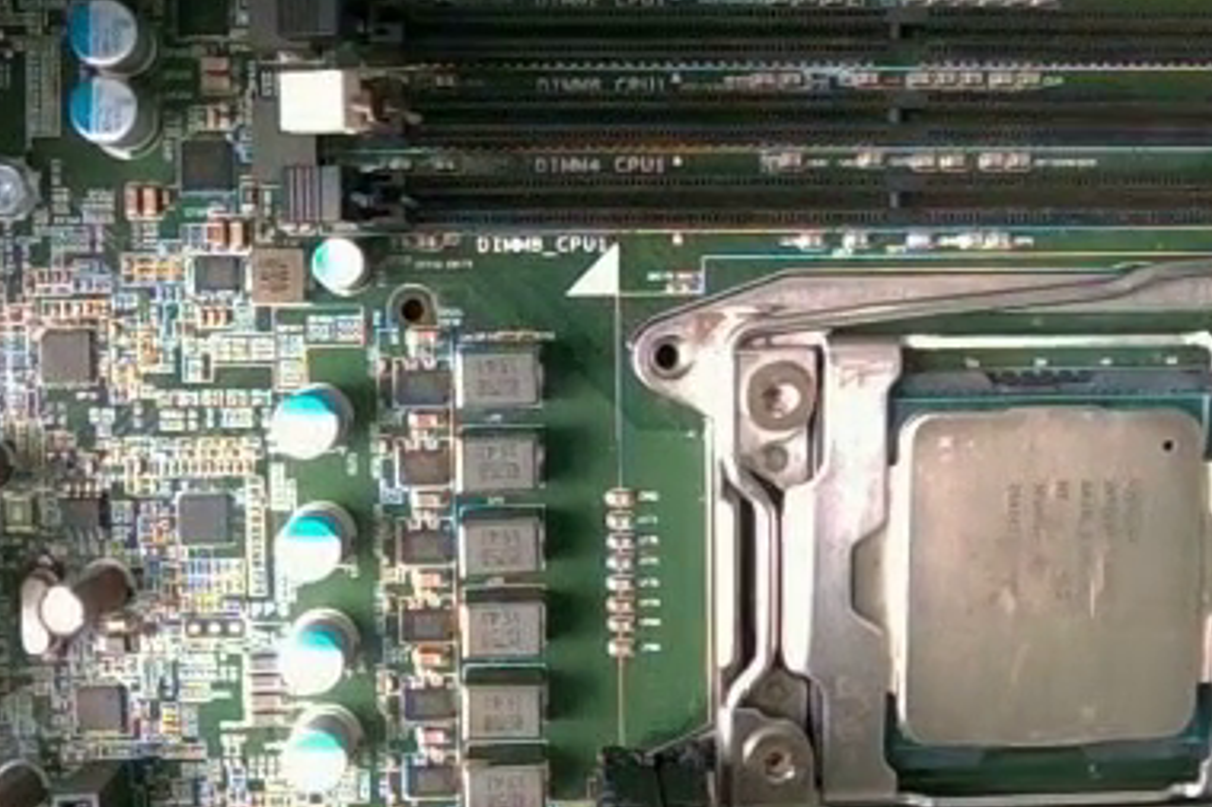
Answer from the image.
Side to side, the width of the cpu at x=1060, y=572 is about 38 millimetres.
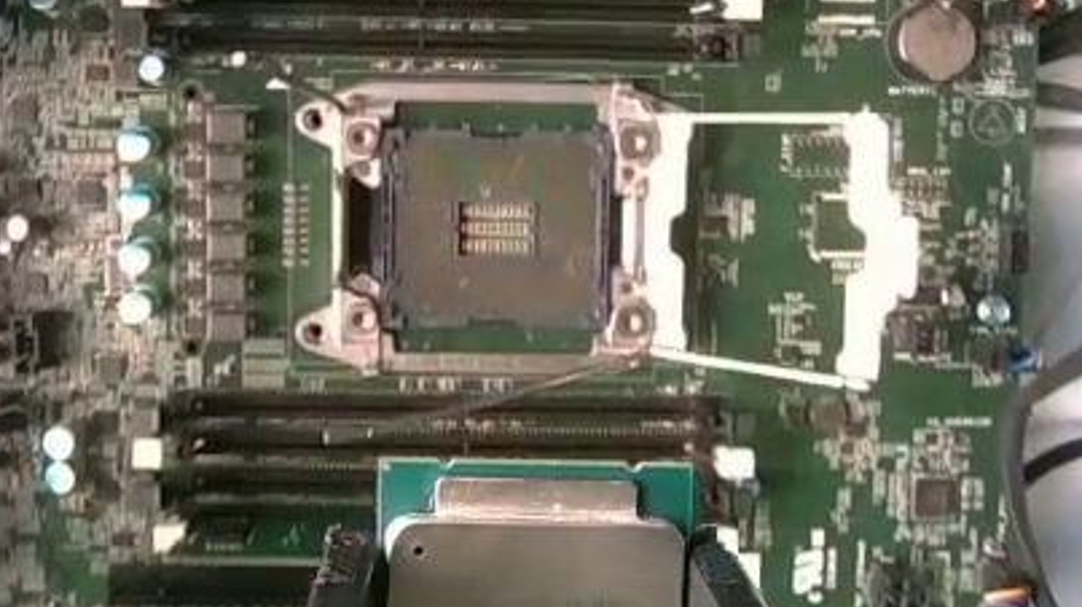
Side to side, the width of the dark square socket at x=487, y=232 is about 58 millimetres.
